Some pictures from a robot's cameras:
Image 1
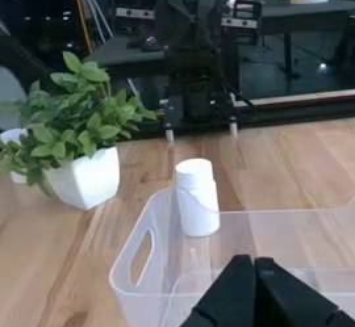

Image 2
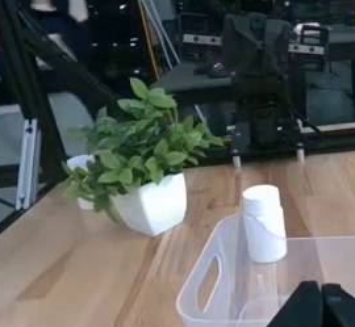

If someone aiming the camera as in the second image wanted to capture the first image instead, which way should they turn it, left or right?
Right.

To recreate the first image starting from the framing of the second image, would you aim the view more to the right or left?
Right.

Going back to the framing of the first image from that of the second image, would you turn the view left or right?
Right.

